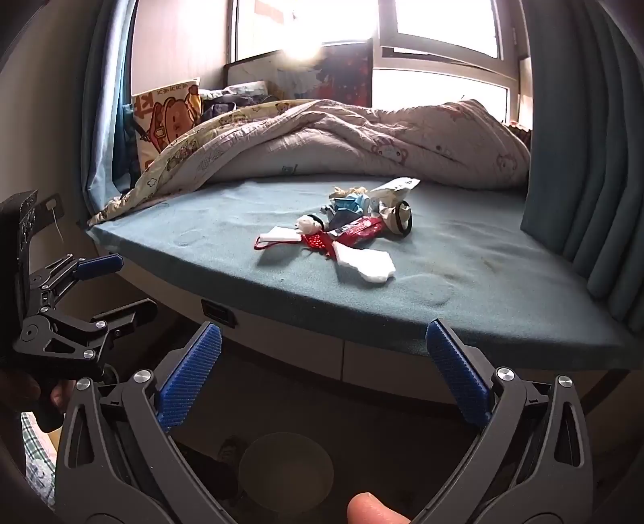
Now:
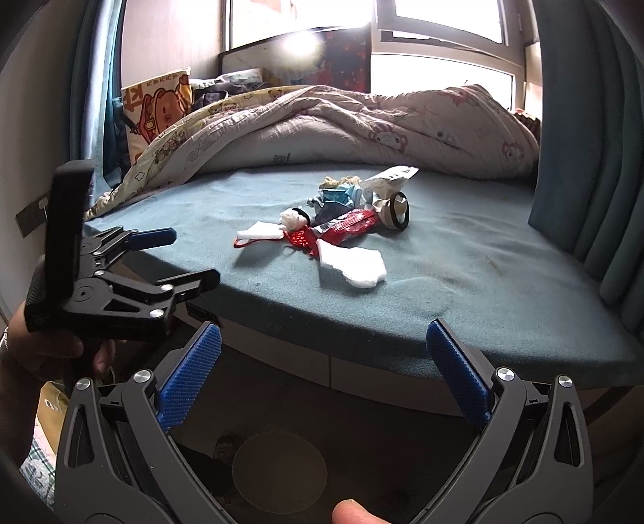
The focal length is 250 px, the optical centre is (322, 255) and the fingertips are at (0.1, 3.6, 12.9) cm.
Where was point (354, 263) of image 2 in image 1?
[367, 262]
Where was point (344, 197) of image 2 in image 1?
[354, 205]
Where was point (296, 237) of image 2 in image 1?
[313, 240]
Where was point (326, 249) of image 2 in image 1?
[342, 250]
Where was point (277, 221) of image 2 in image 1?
[293, 226]
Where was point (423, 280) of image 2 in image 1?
[427, 276]
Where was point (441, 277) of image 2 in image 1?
[442, 274]
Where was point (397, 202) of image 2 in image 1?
[402, 209]
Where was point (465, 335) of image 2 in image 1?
[464, 320]
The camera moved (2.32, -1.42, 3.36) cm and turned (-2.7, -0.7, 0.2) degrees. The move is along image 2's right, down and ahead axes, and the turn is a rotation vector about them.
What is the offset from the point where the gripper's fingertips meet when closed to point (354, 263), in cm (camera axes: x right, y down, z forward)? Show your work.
Match in image 1: (367, 262)
Lens distortion: small
Without the rotation = (367, 262) rotated by (2.7, 0.7, -0.2) degrees = (370, 250)
Shift in x = 370 − 354 = 16 px
Pixels from centre = 370 − 322 = 48 px
Depth = (focal length × move right − pixels from centre × move ahead) ÷ shift = (250 × 2.32 − 48 × 3.36) ÷ 16 = (580 − 161.28) ÷ 16 = 418.72 ÷ 16 = 26.2 cm
Right of the camera = (x − centre x) × depth ÷ focal length = (354 − 322) × 26.2 ÷ 250 = 3.4 cm
Down from the camera = (y − centre y) × depth ÷ focal length = (263 − 255) × 26.2 ÷ 250 = 0.8 cm
Offset = (right, down, depth) − fingertips = (3.4, 0.8, 26.2) − (0.1, 3.6, 12.9) = (3.3, -2.8, 13.3) cm
Between the fingers? no
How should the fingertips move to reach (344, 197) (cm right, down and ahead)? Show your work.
Match in image 1: (354, 205)
Lens distortion: small
Without the rotation = (354, 205) rotated by (2.7, 0.7, -0.2) degrees = (357, 192)
Shift in x = 357 − 344 = 13 px
Pixels from centre = 357 − 322 = 35 px
Depth = (focal length × move right − pixels from centre × move ahead) ÷ shift = (250 × 2.32 − 35 × 3.36) ÷ 13 = (580 − 117.6) ÷ 13 = 462.4 ÷ 13 = 35.6 cm
Right of the camera ≈ 3.2 cm
Down from the camera ≈ -8.4 cm
Offset = (right, down, depth) − fingertips = (3.2, -8.4, 35.6) − (0.1, 3.6, 12.9) = (3.1, -12.0, 22.7) cm
Between the fingers? no
